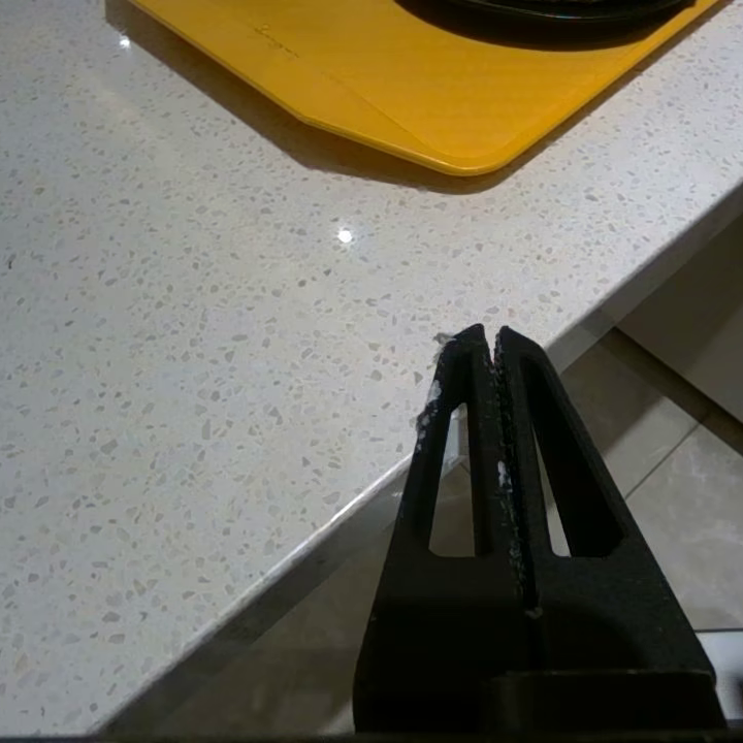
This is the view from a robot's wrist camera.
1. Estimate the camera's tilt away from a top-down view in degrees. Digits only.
32
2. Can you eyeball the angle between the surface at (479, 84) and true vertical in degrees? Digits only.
89
